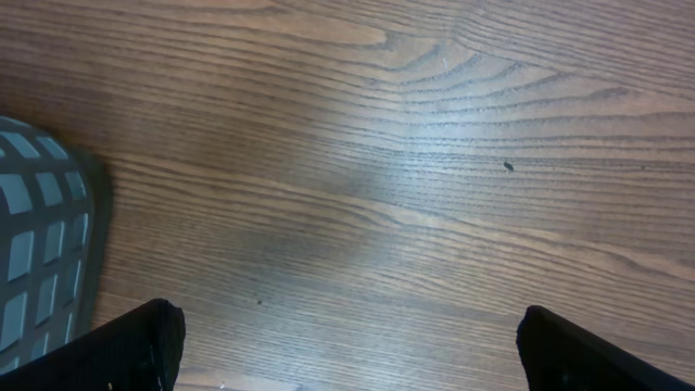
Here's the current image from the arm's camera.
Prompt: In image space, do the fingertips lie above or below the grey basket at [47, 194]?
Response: In the photo, the fingertips are below the grey basket at [47, 194].

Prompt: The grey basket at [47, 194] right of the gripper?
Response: No

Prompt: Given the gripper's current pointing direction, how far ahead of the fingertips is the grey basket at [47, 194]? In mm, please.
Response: About 91 millimetres along the axis.

